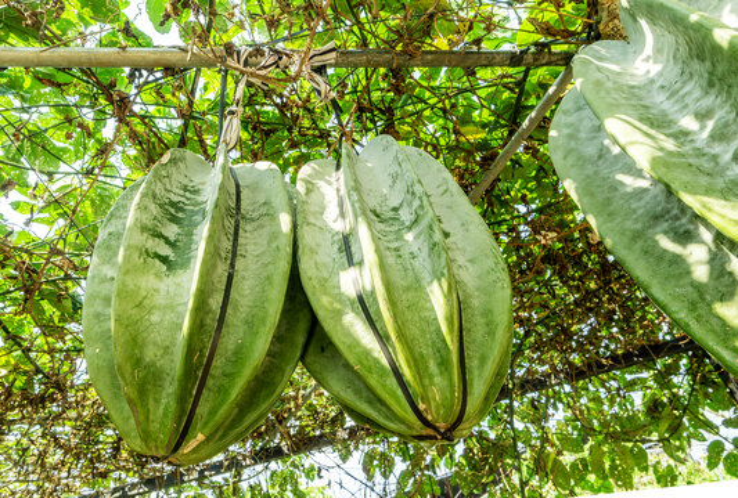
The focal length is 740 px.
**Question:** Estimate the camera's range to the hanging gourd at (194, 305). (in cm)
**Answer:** 66.0 centimeters

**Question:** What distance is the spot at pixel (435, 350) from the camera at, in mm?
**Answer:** 672 millimeters

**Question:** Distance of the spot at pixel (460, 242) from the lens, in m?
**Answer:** 0.757 meters

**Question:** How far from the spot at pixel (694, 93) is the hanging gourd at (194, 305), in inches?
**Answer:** 19.0 inches

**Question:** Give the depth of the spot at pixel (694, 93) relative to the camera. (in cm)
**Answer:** 66.0 centimeters

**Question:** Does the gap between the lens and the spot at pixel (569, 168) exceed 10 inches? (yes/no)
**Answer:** Yes

